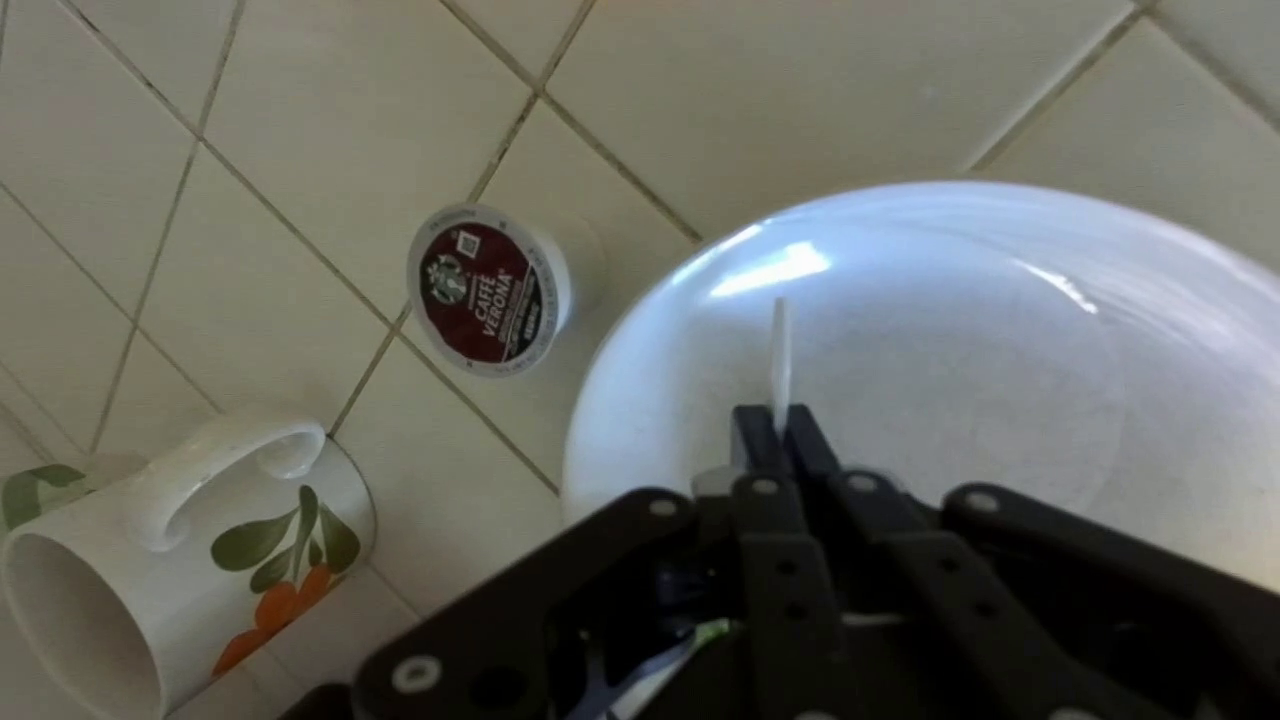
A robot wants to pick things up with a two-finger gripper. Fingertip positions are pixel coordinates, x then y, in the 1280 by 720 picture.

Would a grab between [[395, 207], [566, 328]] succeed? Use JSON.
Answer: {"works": false, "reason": "finger_hits_object"}

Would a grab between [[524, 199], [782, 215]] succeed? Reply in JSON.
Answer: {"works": false, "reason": "finger_hits_object"}

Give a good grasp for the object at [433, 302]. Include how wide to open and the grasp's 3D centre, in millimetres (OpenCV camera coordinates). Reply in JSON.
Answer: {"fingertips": [[488, 161], [578, 374]], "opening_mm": 73, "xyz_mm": [-36, -30, 234]}

